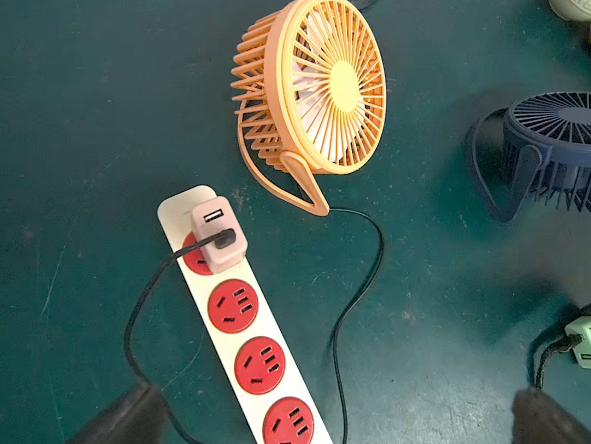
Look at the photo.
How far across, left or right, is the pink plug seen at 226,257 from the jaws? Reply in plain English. Approximately 2.8in left.
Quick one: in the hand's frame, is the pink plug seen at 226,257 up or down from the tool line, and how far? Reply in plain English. It's 1.9in down in the gripper's frame.
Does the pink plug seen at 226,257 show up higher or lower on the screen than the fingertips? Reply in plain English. In the photo, the pink plug seen at 226,257 appears higher than the fingertips.
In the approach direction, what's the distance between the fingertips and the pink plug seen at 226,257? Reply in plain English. Estimated 5.2in.
